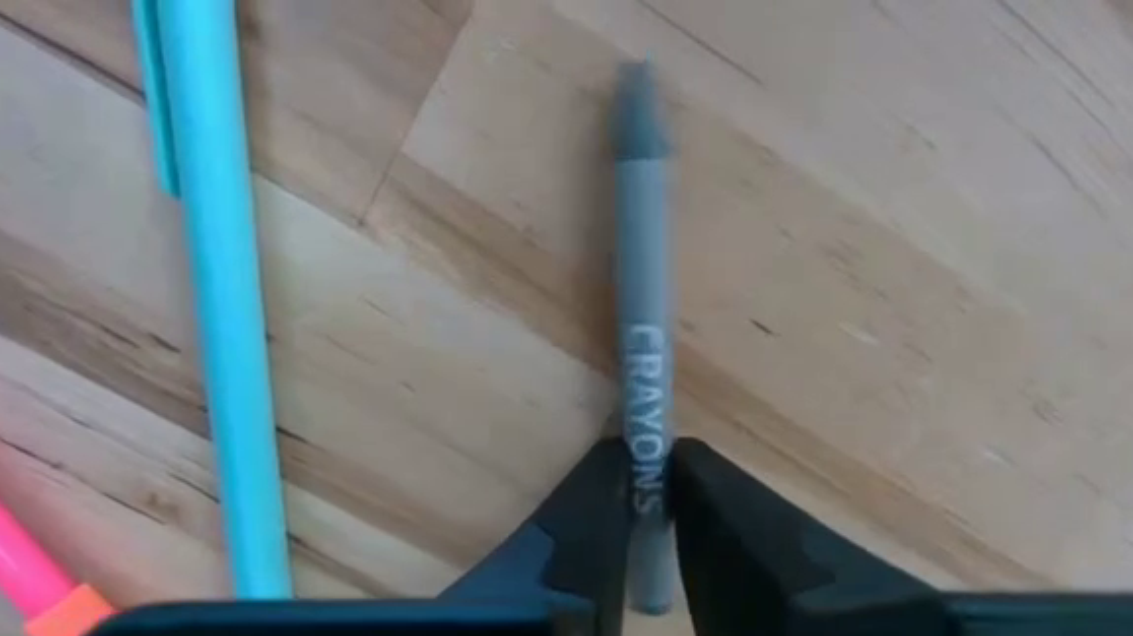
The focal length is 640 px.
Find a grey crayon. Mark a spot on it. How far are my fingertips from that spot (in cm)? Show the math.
Where the fingertips would meet: at (657, 463), depth ≈ 10.9 cm
Grey crayon: at (643, 148), depth ≈ 9.5 cm
Ahead = object depth - fingertip depth = 9.5 - 10.9 = -1.4 cm
Right of the fingertips ≈ -0.3 cm
Down from the fingertips ≈ -4.9 cm
Distance = √(ahead² + right² + down²) = √((-1.4)² + (-0.3)² + (-4.9)²) = 5.1 cm
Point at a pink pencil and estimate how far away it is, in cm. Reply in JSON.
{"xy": [60, 607], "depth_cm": 10.6}
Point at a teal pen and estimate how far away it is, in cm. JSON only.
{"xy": [203, 128], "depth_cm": 9.1}
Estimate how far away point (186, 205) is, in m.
0.09
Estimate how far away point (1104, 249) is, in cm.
10.5
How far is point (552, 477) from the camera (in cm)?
11.1
